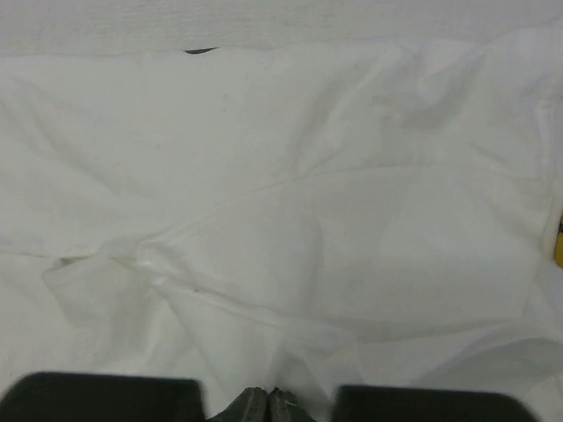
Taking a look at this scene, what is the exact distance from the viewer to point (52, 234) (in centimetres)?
21.3

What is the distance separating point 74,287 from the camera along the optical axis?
20.7cm

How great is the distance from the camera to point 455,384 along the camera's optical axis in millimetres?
209

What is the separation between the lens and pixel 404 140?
0.709 feet

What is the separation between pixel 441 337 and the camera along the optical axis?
8.19 inches

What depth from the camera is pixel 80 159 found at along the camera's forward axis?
0.215 metres

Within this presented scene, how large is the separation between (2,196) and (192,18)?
0.485 ft

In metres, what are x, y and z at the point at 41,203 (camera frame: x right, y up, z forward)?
(-0.134, 0.004, 0.214)

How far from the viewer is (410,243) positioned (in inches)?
8.18

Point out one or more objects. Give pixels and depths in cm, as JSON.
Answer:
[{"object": "white t-shirt", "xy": [299, 215], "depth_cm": 20.9}]

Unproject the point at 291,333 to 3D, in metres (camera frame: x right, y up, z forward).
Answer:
(0.005, -0.063, 0.203)

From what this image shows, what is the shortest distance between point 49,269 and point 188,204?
8.5 centimetres

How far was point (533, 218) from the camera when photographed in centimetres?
21.4

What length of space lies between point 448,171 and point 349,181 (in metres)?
0.054

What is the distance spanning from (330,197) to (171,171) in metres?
0.088
